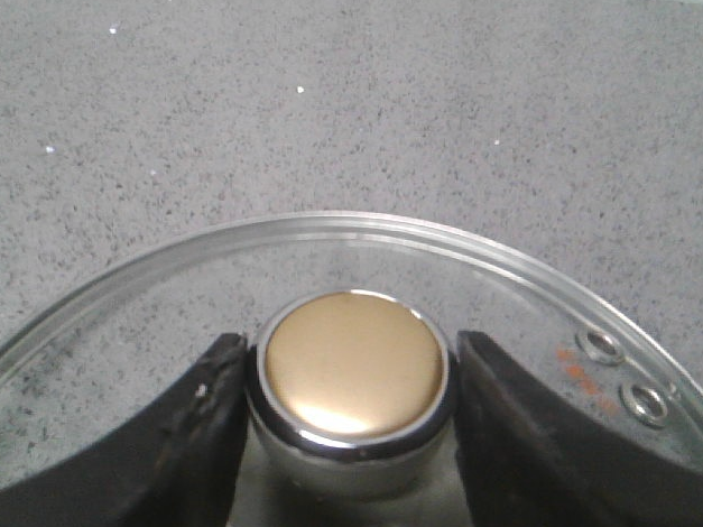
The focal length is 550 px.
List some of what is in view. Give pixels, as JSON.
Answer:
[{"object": "glass lid", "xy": [330, 234]}]

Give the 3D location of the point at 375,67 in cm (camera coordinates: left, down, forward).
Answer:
(-1.5, -12.5, 34.9)

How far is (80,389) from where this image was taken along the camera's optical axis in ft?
0.671

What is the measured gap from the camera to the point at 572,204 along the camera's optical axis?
0.894 feet

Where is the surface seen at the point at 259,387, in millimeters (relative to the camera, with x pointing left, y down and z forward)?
(17, 23, 103)

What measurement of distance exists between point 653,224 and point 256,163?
0.648ft

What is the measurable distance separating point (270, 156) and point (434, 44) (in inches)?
6.13

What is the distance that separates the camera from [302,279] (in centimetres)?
23.9

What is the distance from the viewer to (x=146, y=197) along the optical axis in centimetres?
26.9

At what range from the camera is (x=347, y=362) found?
11.3cm

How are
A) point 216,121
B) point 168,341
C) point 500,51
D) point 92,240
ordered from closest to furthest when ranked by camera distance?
point 168,341
point 92,240
point 216,121
point 500,51

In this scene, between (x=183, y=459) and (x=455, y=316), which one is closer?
(x=183, y=459)

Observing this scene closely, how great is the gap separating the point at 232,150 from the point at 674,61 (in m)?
0.293

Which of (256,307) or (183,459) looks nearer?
(183,459)

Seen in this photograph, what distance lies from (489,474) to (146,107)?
0.960 ft

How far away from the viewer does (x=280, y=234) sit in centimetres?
25.3

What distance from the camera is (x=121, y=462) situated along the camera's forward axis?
66 millimetres

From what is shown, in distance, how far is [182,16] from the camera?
38.7 centimetres
